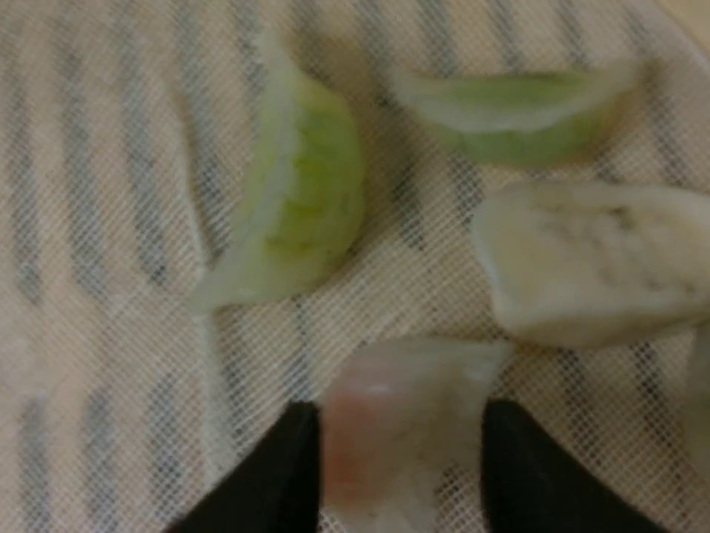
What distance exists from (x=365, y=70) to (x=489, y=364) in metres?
0.065

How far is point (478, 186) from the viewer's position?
5.06 inches

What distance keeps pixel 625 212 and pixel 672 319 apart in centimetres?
2.1

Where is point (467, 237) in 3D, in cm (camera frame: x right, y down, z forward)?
(2.2, -0.6, 13.0)

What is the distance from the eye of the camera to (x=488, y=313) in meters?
0.130

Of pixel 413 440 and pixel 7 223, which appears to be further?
pixel 7 223

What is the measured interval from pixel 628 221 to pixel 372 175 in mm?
49

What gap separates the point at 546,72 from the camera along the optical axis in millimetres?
132

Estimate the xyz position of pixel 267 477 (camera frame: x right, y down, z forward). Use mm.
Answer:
(-12, 28, 89)

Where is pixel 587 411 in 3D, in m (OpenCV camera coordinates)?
(0.043, 0.027, 0.124)

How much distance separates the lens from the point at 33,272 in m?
0.142

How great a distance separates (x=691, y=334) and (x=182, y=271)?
0.324 feet

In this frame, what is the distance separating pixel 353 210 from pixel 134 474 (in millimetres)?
69

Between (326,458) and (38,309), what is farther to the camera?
(38,309)

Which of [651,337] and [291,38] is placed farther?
[291,38]

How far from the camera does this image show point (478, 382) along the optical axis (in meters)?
0.119

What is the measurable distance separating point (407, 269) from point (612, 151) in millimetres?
45

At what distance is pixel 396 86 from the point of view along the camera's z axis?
0.137m

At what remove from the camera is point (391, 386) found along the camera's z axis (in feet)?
0.386

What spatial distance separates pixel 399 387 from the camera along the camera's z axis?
0.117 m

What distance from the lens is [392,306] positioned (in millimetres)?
132
